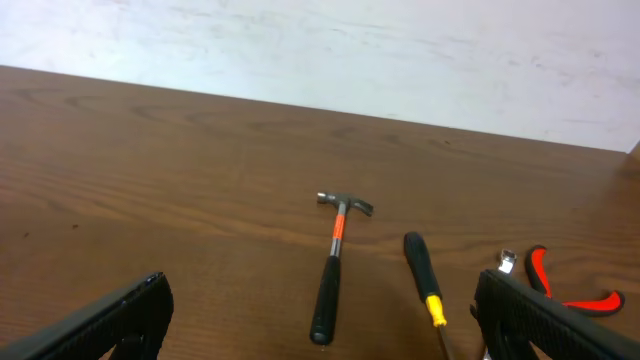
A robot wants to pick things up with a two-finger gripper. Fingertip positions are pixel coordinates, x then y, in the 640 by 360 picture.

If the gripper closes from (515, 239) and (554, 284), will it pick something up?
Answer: No

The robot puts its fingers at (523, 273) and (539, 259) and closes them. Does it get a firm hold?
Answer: No

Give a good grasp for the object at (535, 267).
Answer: [[514, 259], [550, 273]]

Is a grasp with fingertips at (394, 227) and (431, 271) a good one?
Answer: No

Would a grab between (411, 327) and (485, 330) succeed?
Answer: No

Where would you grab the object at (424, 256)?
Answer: [[402, 278], [442, 279]]

